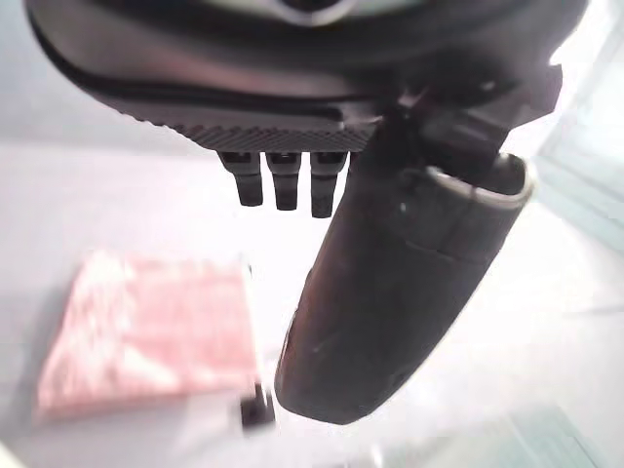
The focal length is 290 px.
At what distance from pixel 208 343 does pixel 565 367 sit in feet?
2.857

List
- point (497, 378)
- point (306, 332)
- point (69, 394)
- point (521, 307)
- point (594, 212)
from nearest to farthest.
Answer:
1. point (306, 332)
2. point (69, 394)
3. point (497, 378)
4. point (521, 307)
5. point (594, 212)

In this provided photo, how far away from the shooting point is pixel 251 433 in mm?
505

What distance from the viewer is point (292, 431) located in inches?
20.45

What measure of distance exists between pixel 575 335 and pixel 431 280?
1122mm

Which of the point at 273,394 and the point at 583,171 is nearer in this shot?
the point at 273,394

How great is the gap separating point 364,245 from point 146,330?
0.618m

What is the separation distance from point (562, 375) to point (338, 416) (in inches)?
36.37

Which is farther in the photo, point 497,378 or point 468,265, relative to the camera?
point 497,378

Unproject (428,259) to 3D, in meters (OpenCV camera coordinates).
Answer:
(0.021, 0.003, 0.053)

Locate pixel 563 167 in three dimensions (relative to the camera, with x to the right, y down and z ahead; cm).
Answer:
(121.9, -36.9, 145.5)

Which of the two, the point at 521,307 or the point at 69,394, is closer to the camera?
the point at 69,394

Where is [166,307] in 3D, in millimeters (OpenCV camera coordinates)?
(-301, 133, 610)

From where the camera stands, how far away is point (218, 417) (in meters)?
0.513

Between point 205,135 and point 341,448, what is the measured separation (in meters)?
0.588

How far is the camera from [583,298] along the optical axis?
1022 mm

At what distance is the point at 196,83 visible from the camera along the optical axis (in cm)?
4.9

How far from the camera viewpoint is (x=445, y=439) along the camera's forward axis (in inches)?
21.95

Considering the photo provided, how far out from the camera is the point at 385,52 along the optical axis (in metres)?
0.042

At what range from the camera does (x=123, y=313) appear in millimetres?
570

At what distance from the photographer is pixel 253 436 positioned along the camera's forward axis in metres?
0.502

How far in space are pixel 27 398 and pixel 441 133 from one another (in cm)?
70.0

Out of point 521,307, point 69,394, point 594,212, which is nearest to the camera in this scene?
point 69,394
